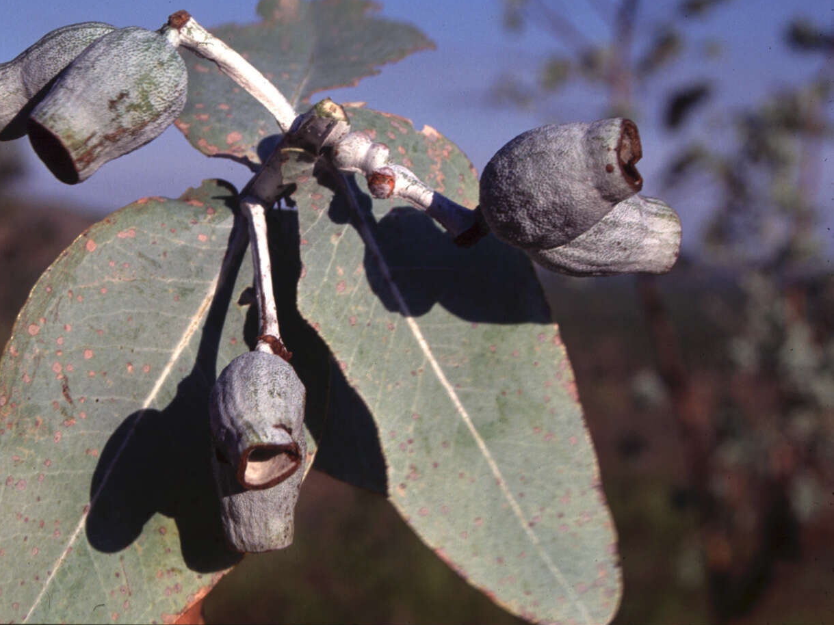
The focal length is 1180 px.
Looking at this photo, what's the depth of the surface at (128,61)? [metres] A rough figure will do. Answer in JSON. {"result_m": 0.17}
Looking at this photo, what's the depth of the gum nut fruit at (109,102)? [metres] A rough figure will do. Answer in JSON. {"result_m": 0.17}
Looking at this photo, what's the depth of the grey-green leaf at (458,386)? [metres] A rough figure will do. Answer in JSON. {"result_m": 0.21}
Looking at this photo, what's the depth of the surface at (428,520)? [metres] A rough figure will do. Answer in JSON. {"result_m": 0.20}
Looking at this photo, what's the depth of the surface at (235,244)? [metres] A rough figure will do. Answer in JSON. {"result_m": 0.21}
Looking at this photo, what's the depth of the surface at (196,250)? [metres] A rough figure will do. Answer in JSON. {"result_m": 0.21}
